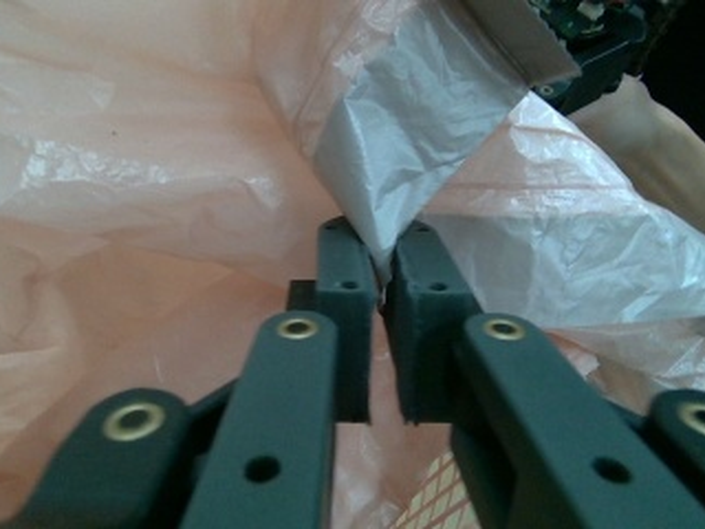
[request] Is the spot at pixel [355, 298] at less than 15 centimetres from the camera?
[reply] yes
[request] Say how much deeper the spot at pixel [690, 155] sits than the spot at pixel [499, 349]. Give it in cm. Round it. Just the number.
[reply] 23
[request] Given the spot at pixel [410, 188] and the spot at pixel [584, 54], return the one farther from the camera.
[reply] spot at pixel [584, 54]
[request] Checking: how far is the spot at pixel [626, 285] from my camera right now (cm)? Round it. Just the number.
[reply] 14
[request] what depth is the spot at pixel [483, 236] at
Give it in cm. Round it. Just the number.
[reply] 13
